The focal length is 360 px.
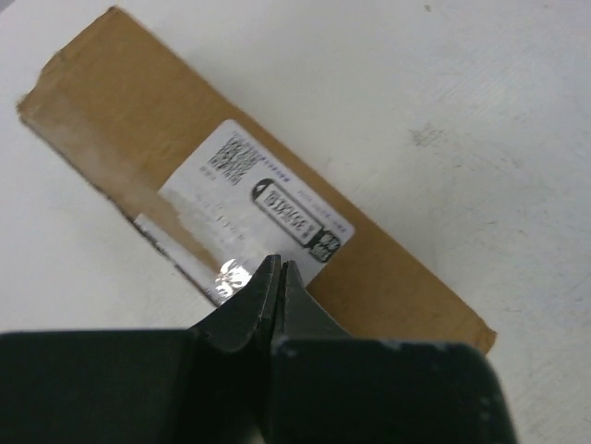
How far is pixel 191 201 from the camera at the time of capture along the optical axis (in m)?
0.155

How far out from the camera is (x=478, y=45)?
0.221 meters

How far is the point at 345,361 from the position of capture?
3.2 centimetres

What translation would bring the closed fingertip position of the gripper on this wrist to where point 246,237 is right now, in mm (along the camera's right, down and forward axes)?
(-15, -13, 2)

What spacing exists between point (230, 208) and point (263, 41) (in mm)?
139

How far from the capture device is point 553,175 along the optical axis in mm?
213

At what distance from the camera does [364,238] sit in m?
0.149

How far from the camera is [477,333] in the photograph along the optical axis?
0.483 feet

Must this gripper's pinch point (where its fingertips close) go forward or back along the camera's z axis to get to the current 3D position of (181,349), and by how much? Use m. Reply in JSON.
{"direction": "back", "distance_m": 0.116}

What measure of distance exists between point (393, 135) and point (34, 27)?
0.257 m

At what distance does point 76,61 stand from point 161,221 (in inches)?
3.38

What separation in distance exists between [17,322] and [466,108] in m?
0.321

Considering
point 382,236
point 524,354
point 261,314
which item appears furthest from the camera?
point 524,354

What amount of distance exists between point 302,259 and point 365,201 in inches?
3.50

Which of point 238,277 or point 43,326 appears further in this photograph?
point 43,326

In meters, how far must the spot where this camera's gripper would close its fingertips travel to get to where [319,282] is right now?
0.016

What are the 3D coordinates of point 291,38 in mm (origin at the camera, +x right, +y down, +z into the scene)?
(-1, -121, 232)

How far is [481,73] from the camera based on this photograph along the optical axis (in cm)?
22.0

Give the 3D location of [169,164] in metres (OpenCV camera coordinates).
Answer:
(-0.054, -0.027, 0.158)

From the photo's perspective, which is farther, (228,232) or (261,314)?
(228,232)

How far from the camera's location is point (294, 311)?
9.0cm

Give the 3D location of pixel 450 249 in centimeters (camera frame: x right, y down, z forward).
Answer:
(9.3, 1.4, 21.5)

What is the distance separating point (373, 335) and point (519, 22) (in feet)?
0.696

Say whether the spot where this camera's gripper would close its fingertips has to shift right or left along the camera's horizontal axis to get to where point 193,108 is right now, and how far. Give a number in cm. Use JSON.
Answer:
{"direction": "left", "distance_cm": 3.9}

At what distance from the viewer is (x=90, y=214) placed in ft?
0.783

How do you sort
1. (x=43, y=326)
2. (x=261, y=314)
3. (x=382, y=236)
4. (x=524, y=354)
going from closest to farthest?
(x=261, y=314) < (x=382, y=236) < (x=524, y=354) < (x=43, y=326)

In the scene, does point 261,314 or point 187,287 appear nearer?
point 261,314
